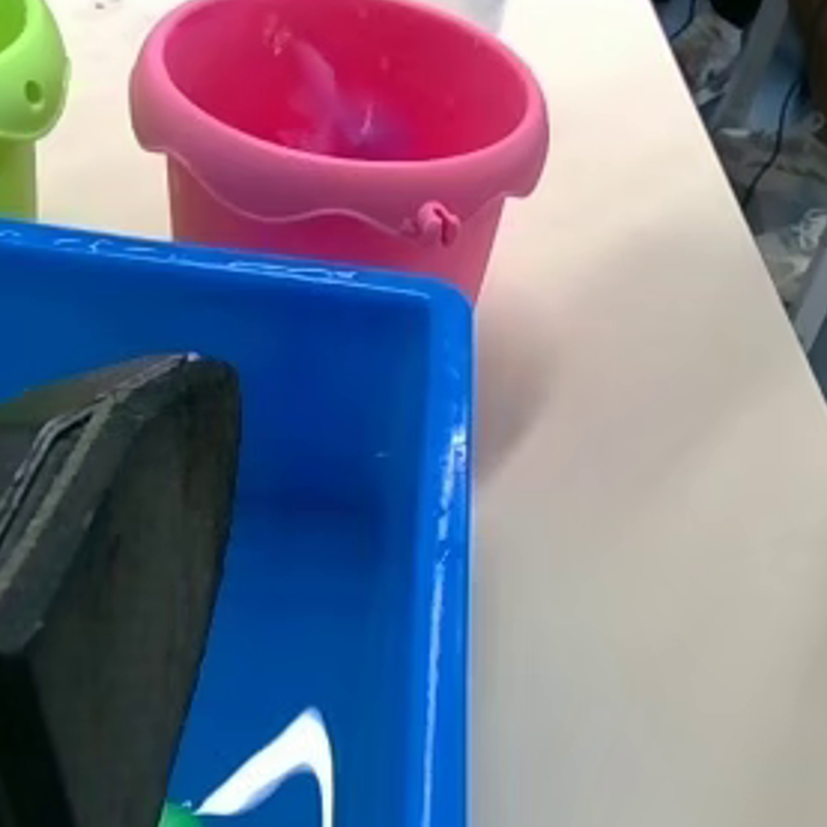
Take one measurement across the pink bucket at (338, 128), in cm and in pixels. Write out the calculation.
Real size ~ 10.3 cm
Edge pixels: (133, 86), (539, 169)
Size in pixels = sqrt((539 - 133)**2 + (169 - 86)**2) = 414 px
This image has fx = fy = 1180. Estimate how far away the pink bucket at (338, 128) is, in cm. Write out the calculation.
Distance = focal length * real size / size in pixels = 1180 * 10.3 / 414 = 29.4 cm
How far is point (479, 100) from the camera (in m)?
0.34
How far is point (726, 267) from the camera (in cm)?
46.4
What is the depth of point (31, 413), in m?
0.07
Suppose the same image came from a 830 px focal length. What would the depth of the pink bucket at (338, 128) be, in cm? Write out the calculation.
Distance = focal length * real size / size in pixels = 830 * 10.3 / 414 = 20.6 cm
